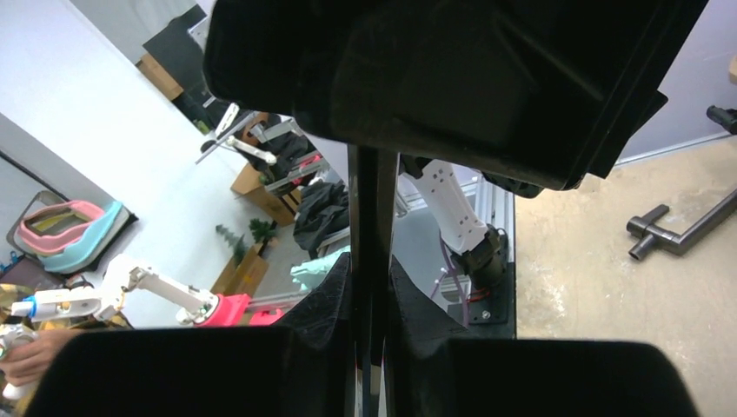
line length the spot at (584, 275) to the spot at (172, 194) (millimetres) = 2611
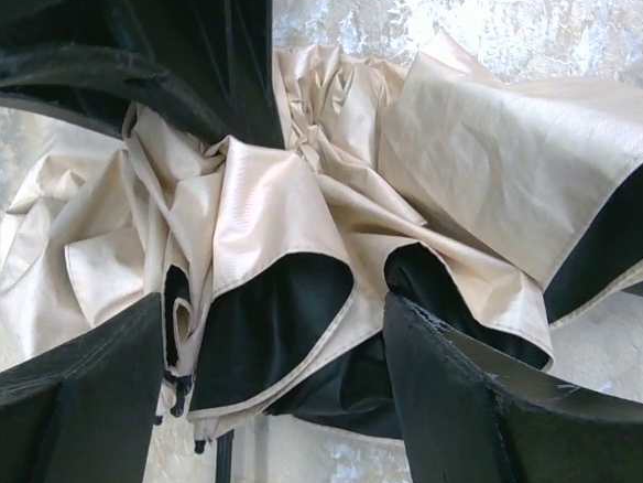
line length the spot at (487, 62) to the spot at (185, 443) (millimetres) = 212
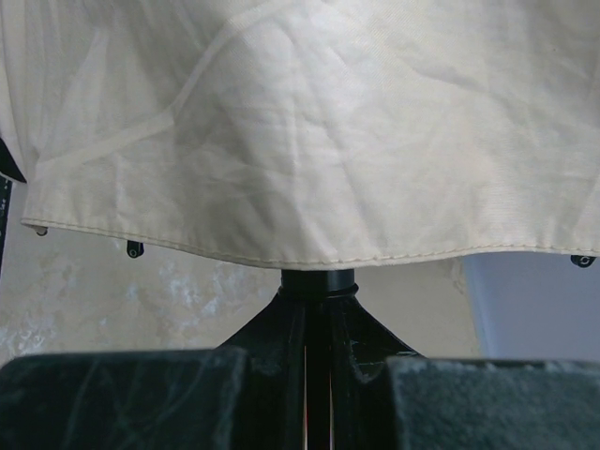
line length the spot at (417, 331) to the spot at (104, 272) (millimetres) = 478
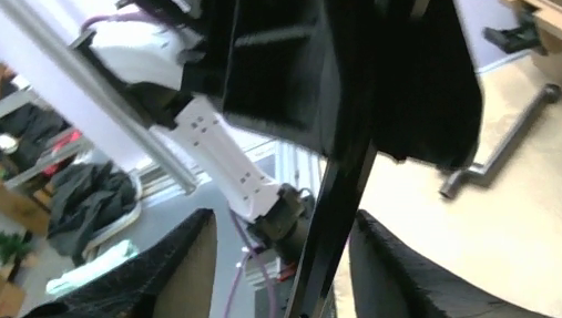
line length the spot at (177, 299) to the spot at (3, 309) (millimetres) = 2945
